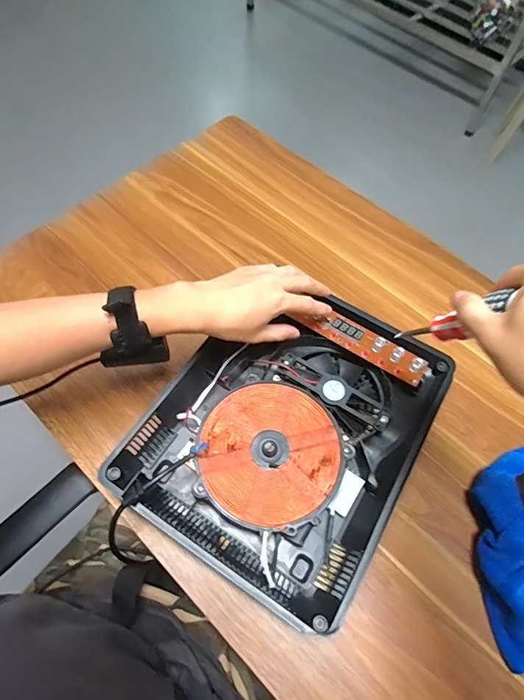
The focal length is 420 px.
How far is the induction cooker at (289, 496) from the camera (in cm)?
48.0
